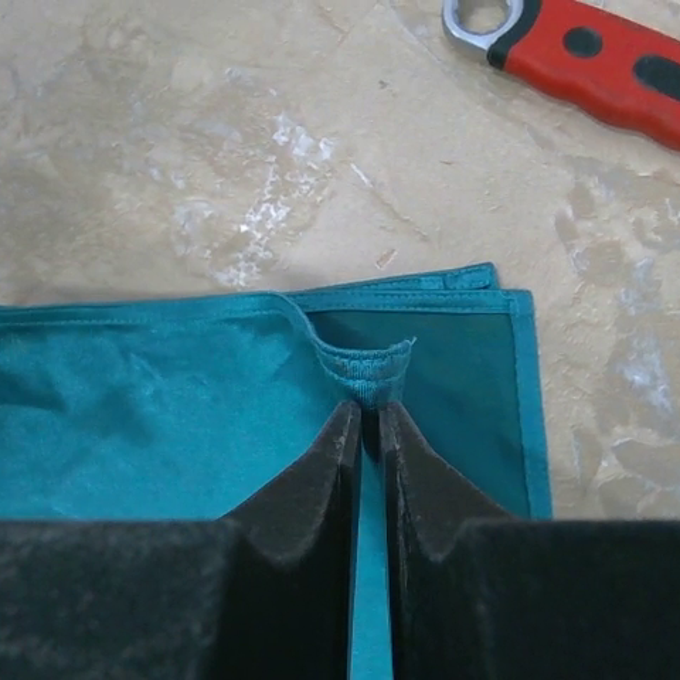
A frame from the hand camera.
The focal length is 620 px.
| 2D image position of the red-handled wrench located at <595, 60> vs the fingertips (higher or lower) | higher |
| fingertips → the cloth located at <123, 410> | 0.14 m |
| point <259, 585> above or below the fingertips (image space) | below |
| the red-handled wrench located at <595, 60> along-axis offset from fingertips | 0.14 m |
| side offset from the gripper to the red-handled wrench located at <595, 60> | right 0.08 m |
